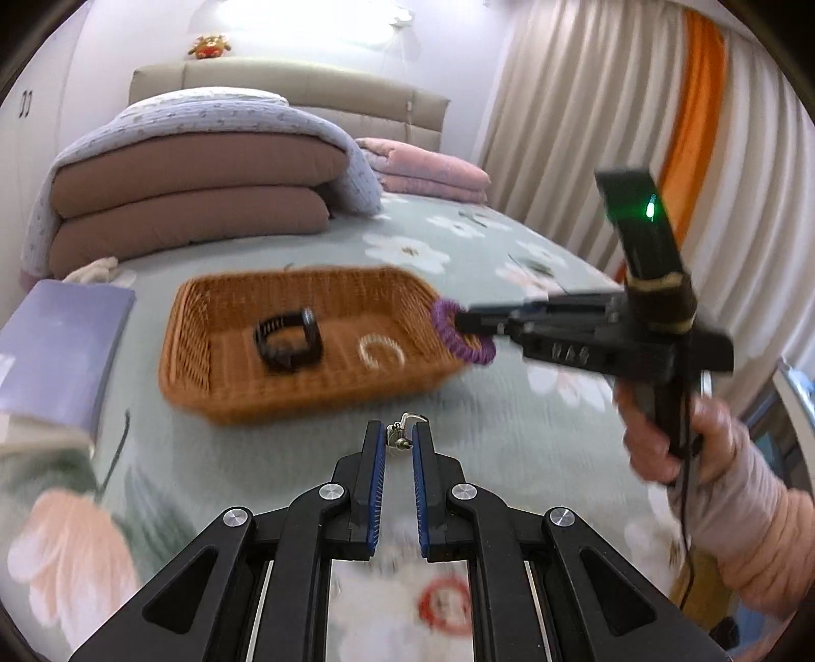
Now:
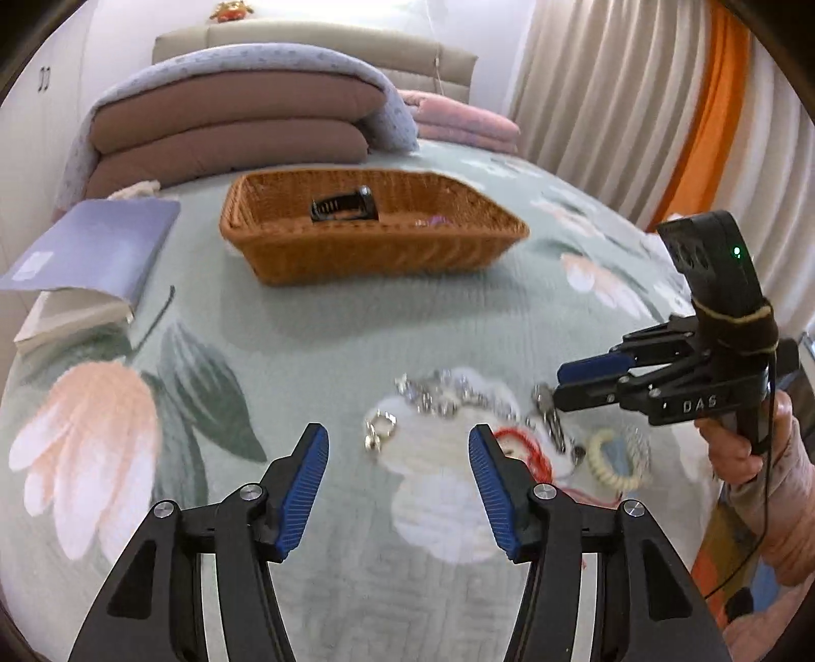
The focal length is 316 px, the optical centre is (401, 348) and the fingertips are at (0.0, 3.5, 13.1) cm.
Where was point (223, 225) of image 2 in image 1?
[161, 379]
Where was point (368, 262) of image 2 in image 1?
[312, 404]
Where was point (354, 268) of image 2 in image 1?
[299, 408]
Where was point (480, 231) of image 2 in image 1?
[427, 367]
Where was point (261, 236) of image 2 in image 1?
[199, 400]
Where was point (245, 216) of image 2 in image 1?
[188, 346]
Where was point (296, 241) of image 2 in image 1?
[235, 407]
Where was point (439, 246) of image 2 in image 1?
[384, 388]
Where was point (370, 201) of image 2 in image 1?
[313, 329]
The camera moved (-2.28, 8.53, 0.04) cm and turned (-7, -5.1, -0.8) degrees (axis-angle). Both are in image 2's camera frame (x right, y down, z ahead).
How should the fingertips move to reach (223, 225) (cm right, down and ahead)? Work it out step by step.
Same point in image 1: (161, 379)
Lens distortion: too large to triangulate
Depth by eye ≈ 18.7 cm
Right of the camera ≈ -12.7 cm
Down from the camera ≈ -8.8 cm
Offset = (right, down, depth) - fingertips = (-12.7, -8.8, 18.7) - (0.0, 3.5, 13.1) = (-12.7, -12.3, 5.6) cm
Between the fingers? no
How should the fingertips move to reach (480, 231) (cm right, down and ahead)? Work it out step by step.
Same point in image 1: (427, 367)
Lens distortion: too large to triangulate
Depth by eye ≈ 25.4 cm
Right of the camera ≈ 6.8 cm
Down from the camera ≈ -10.2 cm
Offset = (right, down, depth) - fingertips = (6.8, -10.2, 25.4) - (0.0, 3.5, 13.1) = (6.8, -13.7, 12.3) cm
Between the fingers? no
